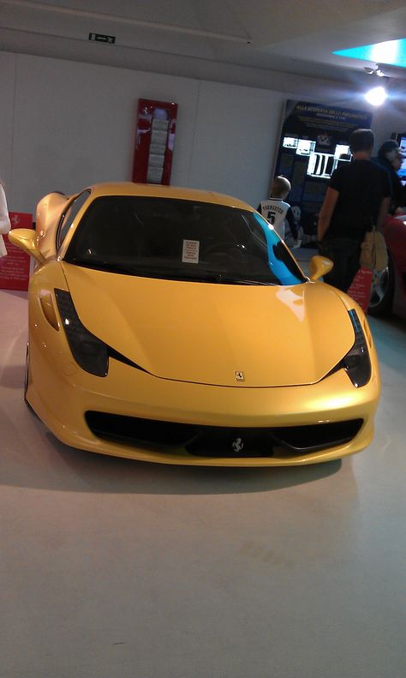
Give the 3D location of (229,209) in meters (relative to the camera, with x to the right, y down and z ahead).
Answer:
(0.15, -0.76, 3.65)

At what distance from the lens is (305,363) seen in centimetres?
260

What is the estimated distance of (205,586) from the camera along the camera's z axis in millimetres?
1957

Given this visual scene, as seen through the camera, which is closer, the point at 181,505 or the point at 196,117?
the point at 181,505

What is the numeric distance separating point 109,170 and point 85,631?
7.48 meters

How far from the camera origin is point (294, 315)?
2.93 meters

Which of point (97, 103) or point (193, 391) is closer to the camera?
point (193, 391)

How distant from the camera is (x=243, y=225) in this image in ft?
11.9

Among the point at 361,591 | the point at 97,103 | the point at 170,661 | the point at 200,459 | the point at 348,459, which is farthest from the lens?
the point at 97,103

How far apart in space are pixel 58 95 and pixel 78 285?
238 inches

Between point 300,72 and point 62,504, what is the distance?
7.75 metres

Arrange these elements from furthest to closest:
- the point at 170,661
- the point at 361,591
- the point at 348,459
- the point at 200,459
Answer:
the point at 348,459, the point at 200,459, the point at 361,591, the point at 170,661

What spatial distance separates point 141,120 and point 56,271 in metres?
5.86

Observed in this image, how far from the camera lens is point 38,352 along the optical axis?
102 inches

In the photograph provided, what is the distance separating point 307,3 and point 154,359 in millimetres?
4147

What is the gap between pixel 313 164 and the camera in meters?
9.02

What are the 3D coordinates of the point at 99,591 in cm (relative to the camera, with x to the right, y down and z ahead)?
(-31, 76, 187)

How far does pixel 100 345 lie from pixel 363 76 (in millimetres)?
7537

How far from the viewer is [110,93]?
26.5 ft

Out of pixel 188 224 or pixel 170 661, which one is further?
pixel 188 224

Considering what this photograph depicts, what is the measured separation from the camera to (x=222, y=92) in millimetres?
8445

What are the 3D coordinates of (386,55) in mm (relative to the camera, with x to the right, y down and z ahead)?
(1935, -2987, 6520)

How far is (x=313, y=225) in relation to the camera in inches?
366
